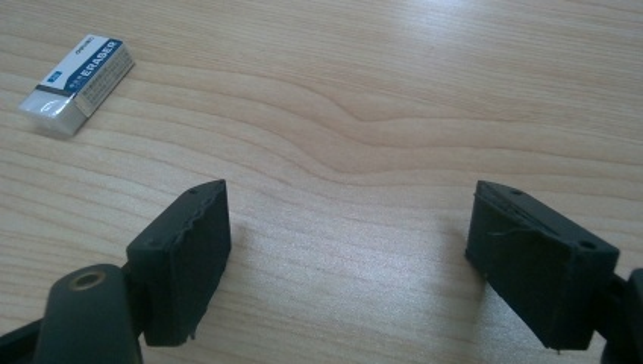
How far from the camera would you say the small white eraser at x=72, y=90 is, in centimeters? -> Approximately 12.2 cm.
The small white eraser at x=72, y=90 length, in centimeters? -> 4.5 cm.
